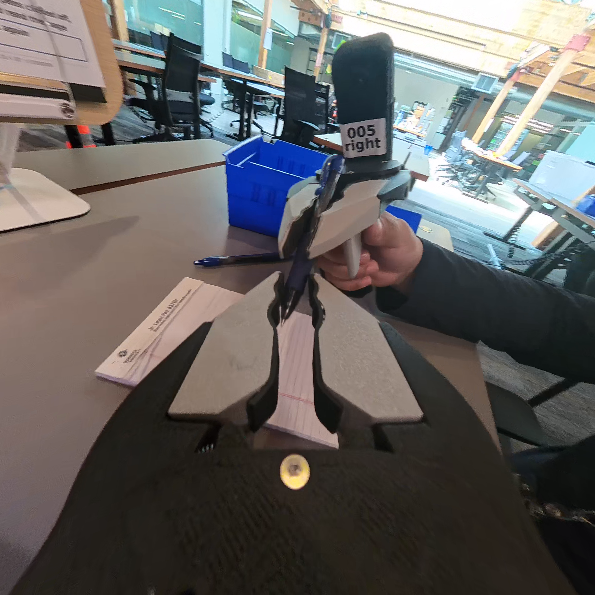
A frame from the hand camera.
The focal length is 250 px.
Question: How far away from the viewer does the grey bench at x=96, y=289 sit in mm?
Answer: 242 mm

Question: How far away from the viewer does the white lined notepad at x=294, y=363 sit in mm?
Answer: 232 mm

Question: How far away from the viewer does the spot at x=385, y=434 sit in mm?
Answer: 60 mm

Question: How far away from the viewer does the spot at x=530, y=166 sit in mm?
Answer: 4892 mm

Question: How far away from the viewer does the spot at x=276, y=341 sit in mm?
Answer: 91 mm

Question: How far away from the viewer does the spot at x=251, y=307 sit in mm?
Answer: 103 mm

